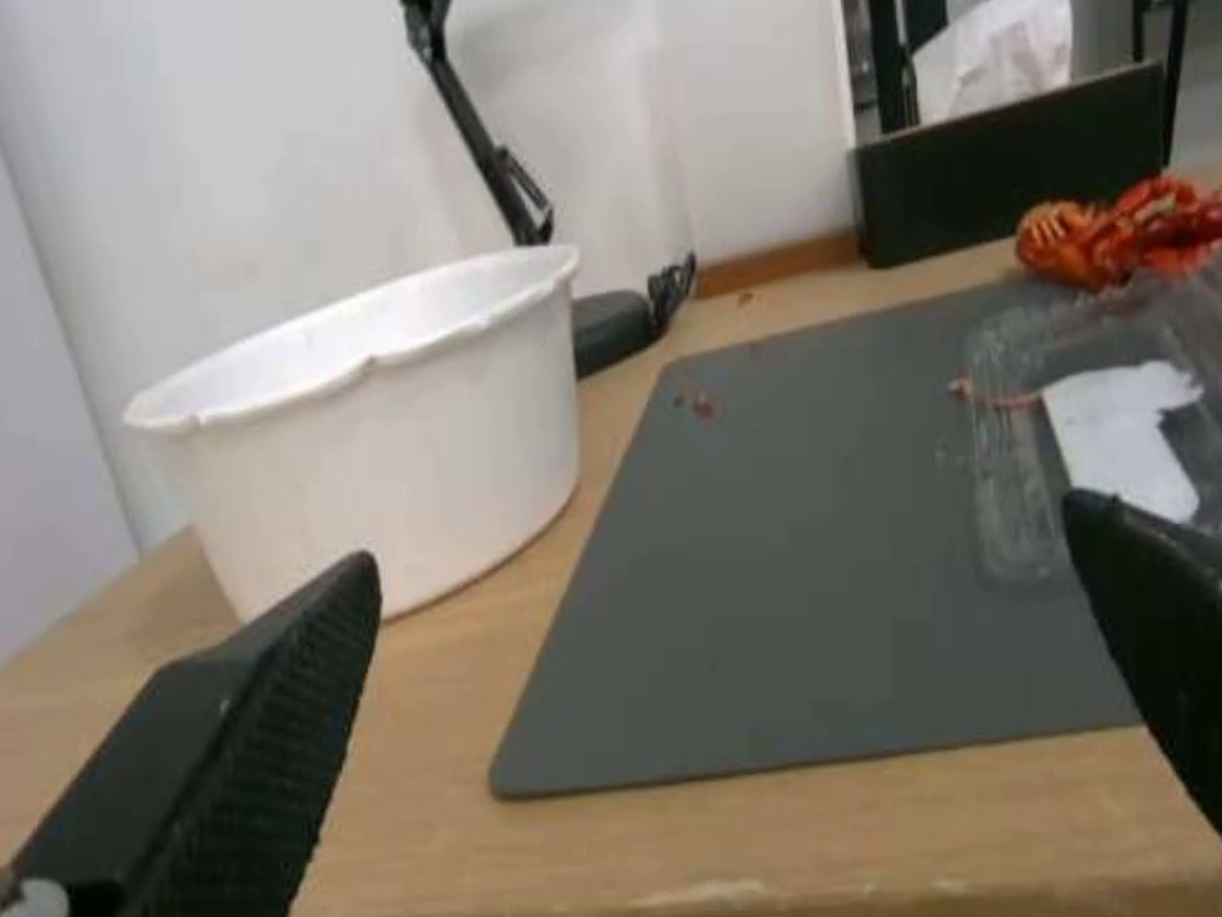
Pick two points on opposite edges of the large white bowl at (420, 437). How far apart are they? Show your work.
Real size ≈ 18.2 cm
Edges: (195, 526), (573, 377)
Apparent size = √((573 − 195)² + (526 − 377)²) = 406 px
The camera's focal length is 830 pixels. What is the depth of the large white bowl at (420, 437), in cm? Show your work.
Distance from the camera = focal length × real size ÷ apparent size = 830 × 18.2 ÷ 406 = 37.2 cm
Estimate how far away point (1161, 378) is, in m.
0.345
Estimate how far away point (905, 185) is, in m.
0.666
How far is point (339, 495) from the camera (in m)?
0.349
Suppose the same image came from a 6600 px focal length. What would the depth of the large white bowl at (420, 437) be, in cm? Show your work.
Distance from the camera = focal length × real size ÷ apparent size = 6600 × 18.2 ÷ 406 = 295.9 cm
